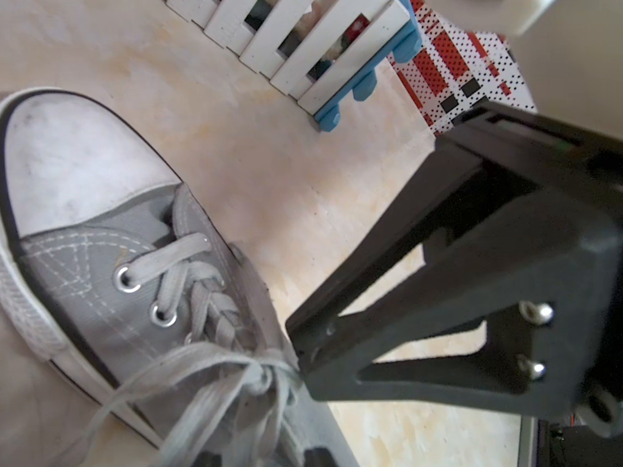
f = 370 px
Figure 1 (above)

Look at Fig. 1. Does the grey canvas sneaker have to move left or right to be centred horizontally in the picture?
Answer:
right
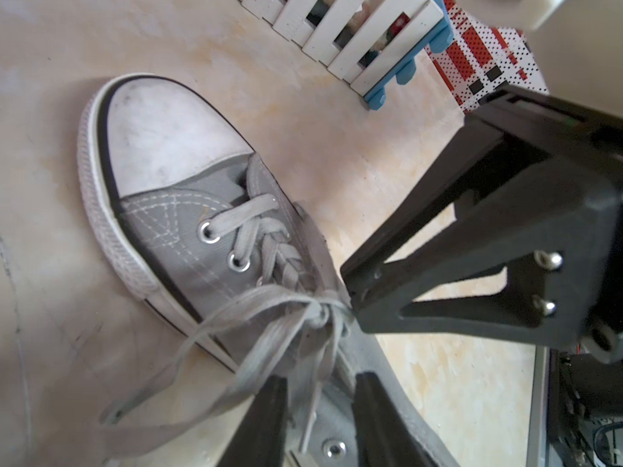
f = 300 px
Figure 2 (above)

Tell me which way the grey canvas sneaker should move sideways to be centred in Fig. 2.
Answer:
right
